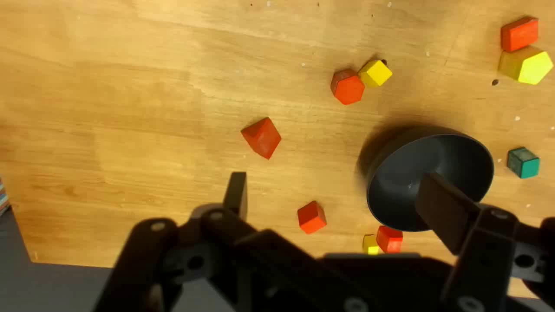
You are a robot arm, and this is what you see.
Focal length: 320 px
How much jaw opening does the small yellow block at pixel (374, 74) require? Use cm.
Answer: 3.3 cm
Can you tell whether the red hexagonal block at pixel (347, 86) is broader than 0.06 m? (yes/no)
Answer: no
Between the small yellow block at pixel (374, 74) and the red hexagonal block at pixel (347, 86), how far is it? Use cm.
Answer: 3.8 cm
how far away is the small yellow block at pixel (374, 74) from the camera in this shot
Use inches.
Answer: 15.6 in
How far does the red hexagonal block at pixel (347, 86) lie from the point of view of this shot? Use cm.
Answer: 39.2 cm
